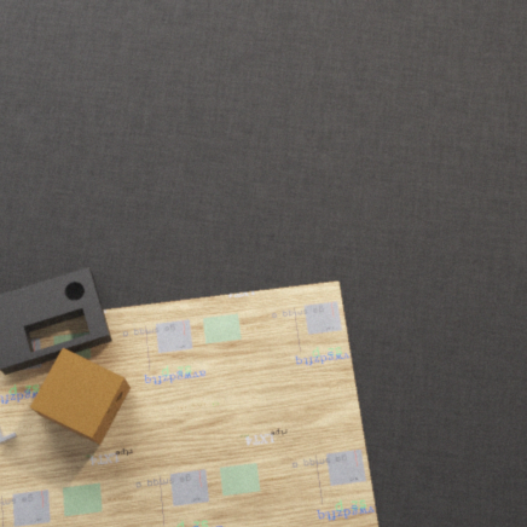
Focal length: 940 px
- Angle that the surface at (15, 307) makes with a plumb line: 90 degrees
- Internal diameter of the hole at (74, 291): 2 centimeters
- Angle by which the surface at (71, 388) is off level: 0 degrees
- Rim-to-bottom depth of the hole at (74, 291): 2 centimeters
